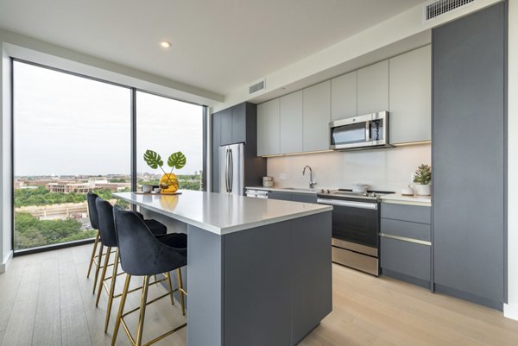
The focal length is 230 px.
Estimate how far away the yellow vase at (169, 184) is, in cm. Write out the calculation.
Endpoints: (168, 172), (168, 193)
Real size ~ 25.0 cm
Apparent size = 193 - 172 = 21 px
Distance = focal length * real size / apparent size = 230 * 25.0 / 21 = 273.8 cm
